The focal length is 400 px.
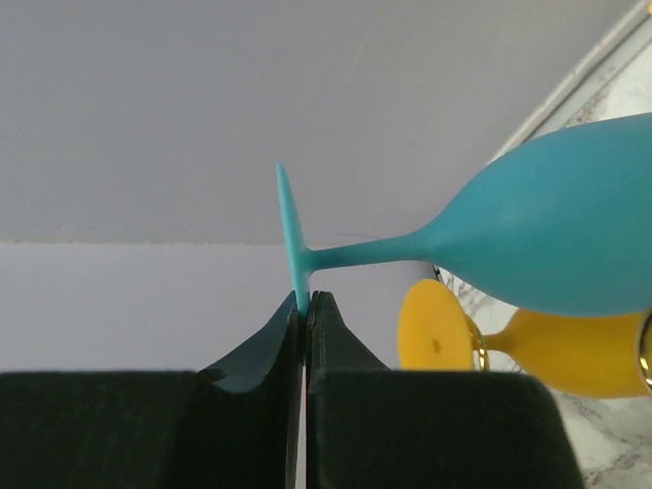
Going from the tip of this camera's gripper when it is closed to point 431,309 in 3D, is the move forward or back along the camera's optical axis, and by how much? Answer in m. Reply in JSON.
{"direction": "forward", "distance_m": 0.078}

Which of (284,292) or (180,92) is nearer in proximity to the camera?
(180,92)

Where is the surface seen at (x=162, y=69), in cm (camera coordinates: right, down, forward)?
(-14.6, -15.7, 34.5)

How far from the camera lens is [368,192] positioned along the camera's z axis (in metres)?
0.549

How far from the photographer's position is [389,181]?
1.766 ft

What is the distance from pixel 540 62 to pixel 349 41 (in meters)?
0.211

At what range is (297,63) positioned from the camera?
366 mm

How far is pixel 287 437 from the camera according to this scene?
6.7 cm

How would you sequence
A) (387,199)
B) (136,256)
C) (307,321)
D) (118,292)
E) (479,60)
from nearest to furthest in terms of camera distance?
(307,321) → (479,60) → (118,292) → (136,256) → (387,199)

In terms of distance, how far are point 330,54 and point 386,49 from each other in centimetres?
5.3

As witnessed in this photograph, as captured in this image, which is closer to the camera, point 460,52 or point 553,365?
point 553,365

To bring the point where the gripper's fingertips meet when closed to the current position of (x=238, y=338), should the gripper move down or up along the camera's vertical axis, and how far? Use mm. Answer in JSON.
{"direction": "down", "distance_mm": 93}

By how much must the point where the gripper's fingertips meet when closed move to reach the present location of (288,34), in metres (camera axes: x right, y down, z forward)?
(-0.028, -0.204, 0.192)

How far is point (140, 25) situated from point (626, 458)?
0.563 metres

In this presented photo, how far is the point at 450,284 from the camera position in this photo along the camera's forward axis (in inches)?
23.51

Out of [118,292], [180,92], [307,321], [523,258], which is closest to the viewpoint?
[307,321]

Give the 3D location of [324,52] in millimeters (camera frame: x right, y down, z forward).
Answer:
(-5, -180, 362)

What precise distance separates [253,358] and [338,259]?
6.9 cm

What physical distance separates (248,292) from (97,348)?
18.6cm

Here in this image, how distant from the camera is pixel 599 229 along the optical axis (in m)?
0.126

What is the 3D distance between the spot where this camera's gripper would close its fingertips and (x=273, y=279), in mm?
422

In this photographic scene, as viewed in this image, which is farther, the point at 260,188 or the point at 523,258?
the point at 260,188

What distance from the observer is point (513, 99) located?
45.1 cm

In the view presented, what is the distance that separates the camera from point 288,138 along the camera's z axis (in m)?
0.440

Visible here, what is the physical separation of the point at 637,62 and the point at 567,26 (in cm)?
7.1

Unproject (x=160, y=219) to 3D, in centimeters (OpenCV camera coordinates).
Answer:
(-21.3, -3.8, 50.2)

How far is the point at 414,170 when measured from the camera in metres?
0.528
